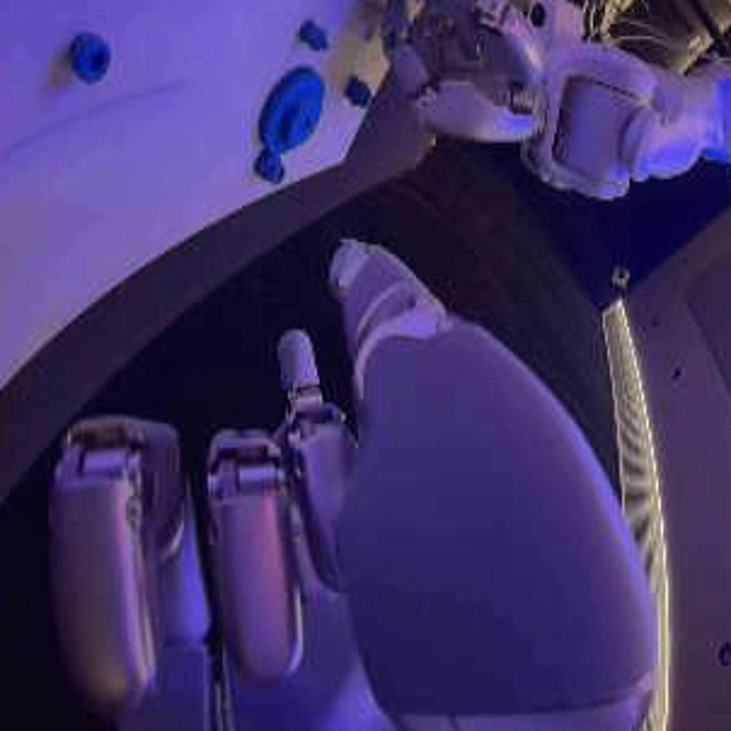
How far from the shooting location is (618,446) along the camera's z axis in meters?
1.485

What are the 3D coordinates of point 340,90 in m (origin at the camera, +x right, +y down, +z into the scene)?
(-0.026, -0.208, 0.270)

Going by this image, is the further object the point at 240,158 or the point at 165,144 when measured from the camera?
the point at 240,158

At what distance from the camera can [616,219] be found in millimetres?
2020

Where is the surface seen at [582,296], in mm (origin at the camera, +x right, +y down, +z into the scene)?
(1654, -457, 2153)

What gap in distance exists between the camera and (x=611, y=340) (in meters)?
2.047

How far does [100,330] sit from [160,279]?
0.200 feet

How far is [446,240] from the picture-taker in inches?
57.88

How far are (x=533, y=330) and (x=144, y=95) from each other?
1.732 m

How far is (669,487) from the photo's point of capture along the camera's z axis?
1.092 meters

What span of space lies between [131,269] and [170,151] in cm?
7.2

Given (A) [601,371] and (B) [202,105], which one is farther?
(A) [601,371]

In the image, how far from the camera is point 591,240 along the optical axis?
2160 mm

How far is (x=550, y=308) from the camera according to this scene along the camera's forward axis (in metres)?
1.759

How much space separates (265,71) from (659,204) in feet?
9.864

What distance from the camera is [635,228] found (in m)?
1.968

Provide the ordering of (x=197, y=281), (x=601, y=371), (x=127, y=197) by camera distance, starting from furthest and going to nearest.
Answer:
(x=601, y=371) → (x=197, y=281) → (x=127, y=197)

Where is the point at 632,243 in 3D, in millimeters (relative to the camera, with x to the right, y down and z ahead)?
(2116, -839, 2011)

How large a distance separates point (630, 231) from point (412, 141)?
2.496m

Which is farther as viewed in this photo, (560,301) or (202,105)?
(560,301)

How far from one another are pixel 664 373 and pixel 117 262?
2.331 metres

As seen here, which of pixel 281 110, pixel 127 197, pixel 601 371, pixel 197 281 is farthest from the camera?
pixel 601 371

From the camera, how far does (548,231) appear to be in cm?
228.8
